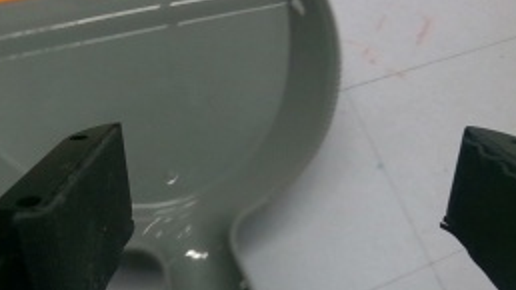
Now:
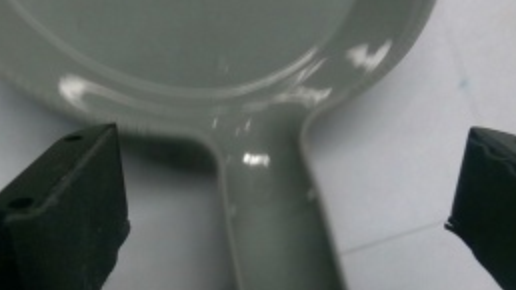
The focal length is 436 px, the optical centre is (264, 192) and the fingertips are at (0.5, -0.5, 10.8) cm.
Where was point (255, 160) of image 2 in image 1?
[197, 257]
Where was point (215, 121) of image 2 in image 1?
[158, 230]
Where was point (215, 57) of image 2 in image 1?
[164, 171]
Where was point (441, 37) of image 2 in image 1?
[356, 128]
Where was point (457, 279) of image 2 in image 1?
out of view
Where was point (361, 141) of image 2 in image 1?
[295, 226]
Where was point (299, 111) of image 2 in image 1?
[229, 213]
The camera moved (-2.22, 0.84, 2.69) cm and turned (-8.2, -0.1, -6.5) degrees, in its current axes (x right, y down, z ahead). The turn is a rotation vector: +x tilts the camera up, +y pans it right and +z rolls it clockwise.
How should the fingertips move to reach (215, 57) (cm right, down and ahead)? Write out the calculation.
Same point in image 1: (164, 171)
Lens distortion: small
Corrected for the turn = (164, 171) rotated by (8.2, 0.1, 6.5) degrees = (170, 96)
Shift in x = 170 - 215 = -45 px
Pixels from centre = 170 - 264 = -94 px
Depth = (focal length * move right - pixels from centre * move ahead) / shift = (436 * (-2.22) - (-94) * 2.69) / (-45) = (-967.92 - (-252.86)) / (-45) = -715.06 / (-45) = 15.9 cm
Right of the camera = (x - centre x) * depth / focal length = (215 - 264) * 15.9 / 436 = -1.8 cm
Down from the camera = (y - centre y) * depth / focal length = (57 - 192) * 15.9 / 436 = -4.9 cm
From the fingertips = (right, down, depth) - fingertips = (-1.8, -4.9, 15.9) - (0.5, -0.5, 10.8) = (-2.3, -4.4, 5.1) cm
If I closed now, would that point be between the fingertips? no
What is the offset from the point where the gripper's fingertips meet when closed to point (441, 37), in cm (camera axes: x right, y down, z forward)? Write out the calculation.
Same point in image 1: (356, 128)
Lens distortion: small
Corrected for the turn = (356, 128) rotated by (8.2, 0.1, 6.5) degrees = (370, 74)
Shift in x = 370 - 441 = -71 px
Pixels from centre = 370 - 264 = 106 px
Depth = (focal length * move right - pixels from centre * move ahead) / shift = (436 * (-2.22) - 106 * 2.69) / (-71) = (-967.92 - 285.14) / (-71) = -1253.06 / (-71) = 17.6 cm
Right of the camera = (x - centre x) * depth / focal length = (441 - 264) * 17.6 / 436 = 7.1 cm
Down from the camera = (y - centre y) * depth / focal length = (37 - 192) * 17.6 / 436 = -6.3 cm
From the fingertips = (right, down, depth) - fingertips = (7.1, -6.3, 17.6) - (0.5, -0.5, 10.8) = (6.6, -5.8, 6.8) cm
If I closed now, would that point be between the fingertips? no
